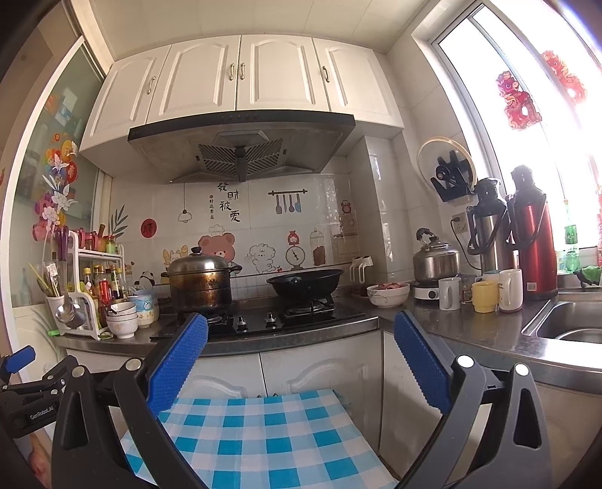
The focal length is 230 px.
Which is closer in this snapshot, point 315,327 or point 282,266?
point 315,327

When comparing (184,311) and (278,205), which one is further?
(278,205)

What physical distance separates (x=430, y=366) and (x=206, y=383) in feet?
2.405

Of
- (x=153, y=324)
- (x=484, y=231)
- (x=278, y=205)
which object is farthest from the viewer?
(x=278, y=205)

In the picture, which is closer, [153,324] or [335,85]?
[153,324]

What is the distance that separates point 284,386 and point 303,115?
94.3cm

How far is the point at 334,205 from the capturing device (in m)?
1.299

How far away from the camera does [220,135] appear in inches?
29.95

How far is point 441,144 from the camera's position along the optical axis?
0.818 m

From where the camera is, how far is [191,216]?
44.33 inches

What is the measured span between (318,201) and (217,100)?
2.499 ft

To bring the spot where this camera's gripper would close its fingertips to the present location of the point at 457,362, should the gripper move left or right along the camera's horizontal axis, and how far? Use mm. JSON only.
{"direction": "right", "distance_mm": 58}

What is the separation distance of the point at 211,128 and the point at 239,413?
3.056 feet

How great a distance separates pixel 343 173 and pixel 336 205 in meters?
0.209

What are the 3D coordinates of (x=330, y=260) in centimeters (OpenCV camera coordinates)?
(15.2, 6.0, 126.5)

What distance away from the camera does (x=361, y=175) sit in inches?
46.62

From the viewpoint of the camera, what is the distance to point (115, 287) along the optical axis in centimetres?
76.2

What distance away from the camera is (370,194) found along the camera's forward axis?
1123 millimetres

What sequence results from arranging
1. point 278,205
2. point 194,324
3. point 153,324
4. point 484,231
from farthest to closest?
point 278,205 > point 153,324 > point 484,231 > point 194,324

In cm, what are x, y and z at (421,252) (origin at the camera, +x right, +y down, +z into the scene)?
(45.7, 1.2, 80.9)

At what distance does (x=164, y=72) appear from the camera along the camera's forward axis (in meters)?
0.750

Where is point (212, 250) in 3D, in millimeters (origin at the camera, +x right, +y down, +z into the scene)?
(-469, 5, 1138)

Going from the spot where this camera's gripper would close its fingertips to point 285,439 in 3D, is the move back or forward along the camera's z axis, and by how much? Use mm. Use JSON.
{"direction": "forward", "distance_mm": 278}

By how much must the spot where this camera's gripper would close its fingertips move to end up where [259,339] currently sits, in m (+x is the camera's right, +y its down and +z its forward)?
(-0.124, 0.222, 0.490)

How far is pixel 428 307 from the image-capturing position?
2.294 ft

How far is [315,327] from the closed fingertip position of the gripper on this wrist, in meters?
0.579

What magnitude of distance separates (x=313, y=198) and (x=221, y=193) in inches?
19.91
